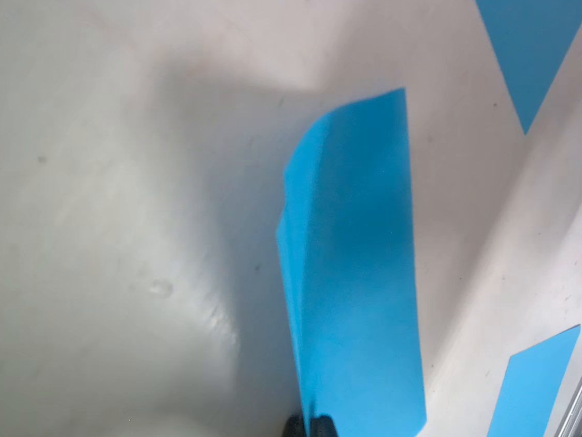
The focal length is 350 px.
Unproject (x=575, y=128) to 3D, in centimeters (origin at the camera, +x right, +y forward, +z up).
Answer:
(12.6, 14.8, 3.7)

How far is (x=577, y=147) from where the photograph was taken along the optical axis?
15.5 cm

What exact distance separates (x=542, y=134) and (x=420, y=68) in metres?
0.08

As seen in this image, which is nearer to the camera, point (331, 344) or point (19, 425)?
point (19, 425)

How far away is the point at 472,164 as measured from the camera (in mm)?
109

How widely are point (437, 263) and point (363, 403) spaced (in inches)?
1.93

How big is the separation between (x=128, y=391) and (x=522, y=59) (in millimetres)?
140

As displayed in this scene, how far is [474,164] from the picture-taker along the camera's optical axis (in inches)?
4.35

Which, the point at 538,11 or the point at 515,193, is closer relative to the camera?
the point at 538,11

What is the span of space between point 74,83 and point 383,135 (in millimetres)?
62

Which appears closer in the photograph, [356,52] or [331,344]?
[356,52]

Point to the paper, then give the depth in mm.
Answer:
(353, 278), 92 mm

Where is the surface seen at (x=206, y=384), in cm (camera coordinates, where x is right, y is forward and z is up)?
(-1.8, 7.4, -3.3)

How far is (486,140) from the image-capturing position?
0.11 metres

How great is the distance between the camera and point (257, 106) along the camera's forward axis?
0.06 m

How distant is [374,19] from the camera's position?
0.07m

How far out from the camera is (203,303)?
0.07 metres

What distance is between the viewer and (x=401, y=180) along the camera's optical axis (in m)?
0.09
